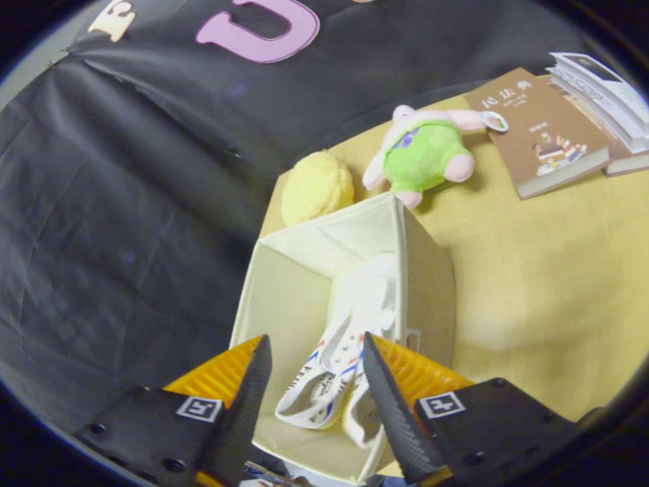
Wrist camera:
Calculate the distance from the spot at pixel (147,236) to the spot at pixel (256,372). Give it in centimeters.
72.8 centimeters.

Quick one: depth of the spot at pixel (147,236) (centimeters)?
62.3 centimeters.

Checking: how far is the spot at pixel (405,110) from the spot at pixel (252,356) (centimeters)?
53.5 centimeters.

what is distance of the spot at pixel (256,372) to the camera
Give it in centimeters.
10.1 centimeters.

How far back from the lens is the spot at pixel (372,232) (centimeters)?
25.3 centimeters.

What is the depth value of the spot at pixel (405,110) (centimeters)?
43.3 centimeters.

